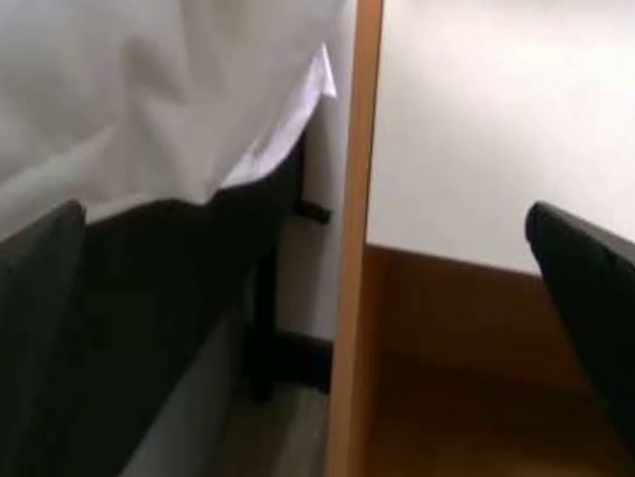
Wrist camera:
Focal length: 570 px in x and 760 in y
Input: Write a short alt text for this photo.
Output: Narrow gap between draped white fabric and a cabinet
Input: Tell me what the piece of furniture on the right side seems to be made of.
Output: Wood or wood-look board
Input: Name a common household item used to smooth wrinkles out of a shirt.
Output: A clothes iron
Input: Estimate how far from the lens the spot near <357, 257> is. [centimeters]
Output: 31.1 cm.
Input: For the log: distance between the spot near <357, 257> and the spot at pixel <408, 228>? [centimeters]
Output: 3.1 cm.
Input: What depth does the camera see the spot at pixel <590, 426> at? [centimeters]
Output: 57.5 cm.
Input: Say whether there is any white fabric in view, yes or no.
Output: Yes
